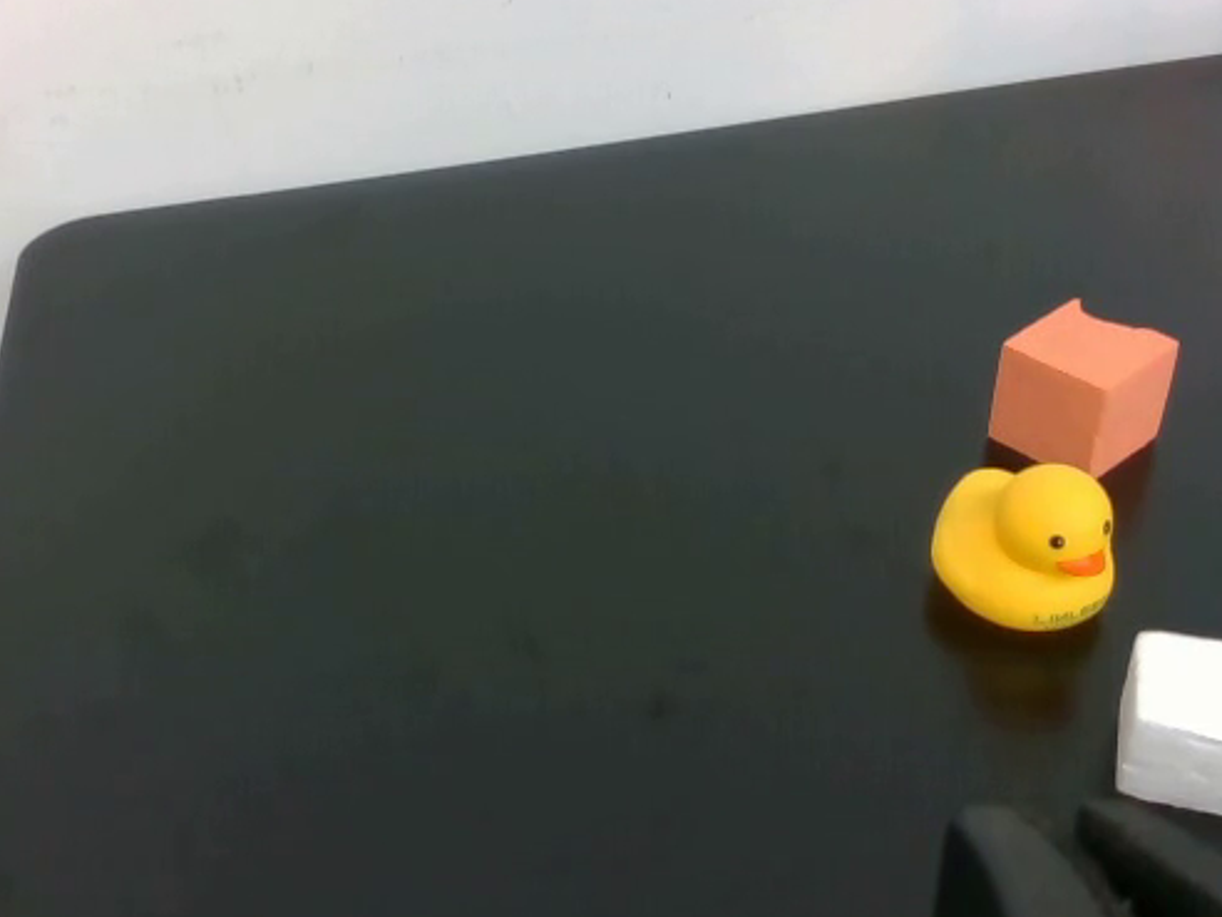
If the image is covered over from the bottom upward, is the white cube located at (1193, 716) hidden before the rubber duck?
yes
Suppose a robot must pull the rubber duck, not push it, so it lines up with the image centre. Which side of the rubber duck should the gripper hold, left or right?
left
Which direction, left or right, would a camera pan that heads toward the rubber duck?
right
